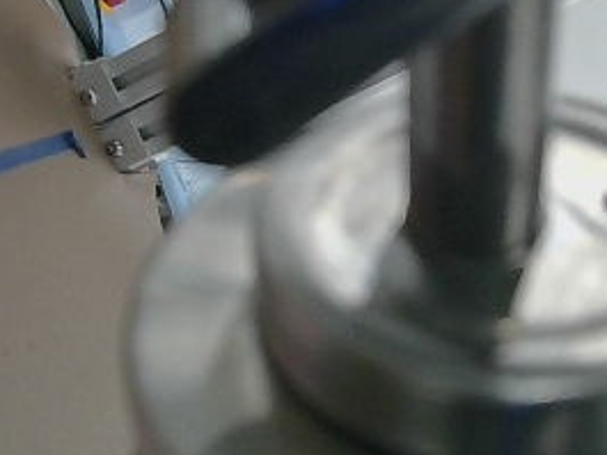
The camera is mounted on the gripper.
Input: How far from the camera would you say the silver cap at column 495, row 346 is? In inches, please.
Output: 4.5 in
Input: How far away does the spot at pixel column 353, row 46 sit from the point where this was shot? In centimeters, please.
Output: 10.9 cm
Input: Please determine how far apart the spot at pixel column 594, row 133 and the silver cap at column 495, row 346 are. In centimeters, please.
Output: 4.1 cm
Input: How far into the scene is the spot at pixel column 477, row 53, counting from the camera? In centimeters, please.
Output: 11.2 cm
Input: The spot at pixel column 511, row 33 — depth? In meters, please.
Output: 0.110 m
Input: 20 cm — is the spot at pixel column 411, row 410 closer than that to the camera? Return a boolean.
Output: True
